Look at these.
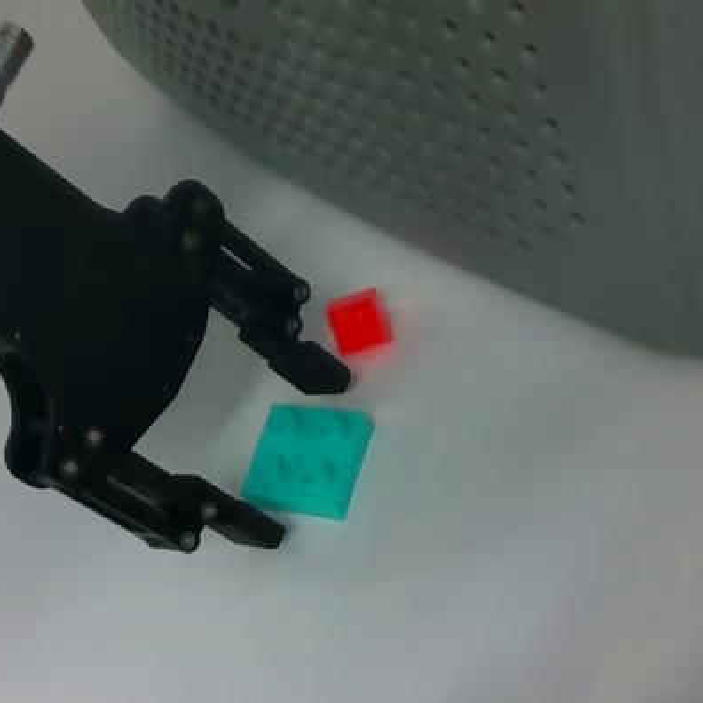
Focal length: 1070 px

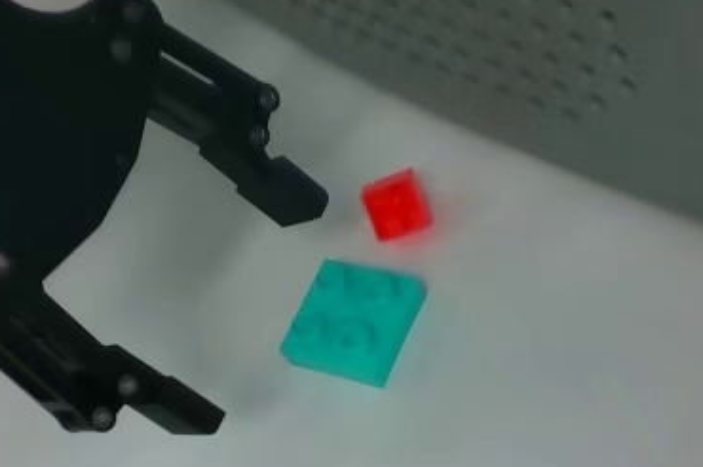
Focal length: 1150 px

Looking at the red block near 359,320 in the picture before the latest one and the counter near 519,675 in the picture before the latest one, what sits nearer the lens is the counter.
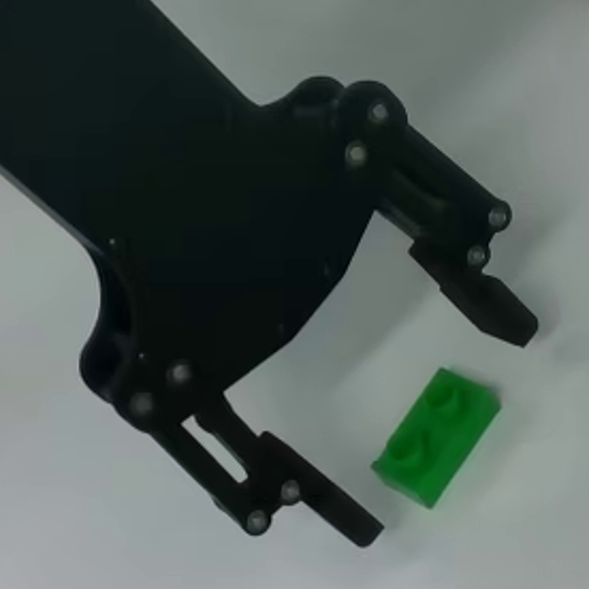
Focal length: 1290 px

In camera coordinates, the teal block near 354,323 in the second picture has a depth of 315 millimeters.
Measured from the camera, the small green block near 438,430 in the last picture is 311 millimeters away.
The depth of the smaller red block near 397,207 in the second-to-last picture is 328 millimeters.
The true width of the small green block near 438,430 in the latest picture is 17 millimeters.
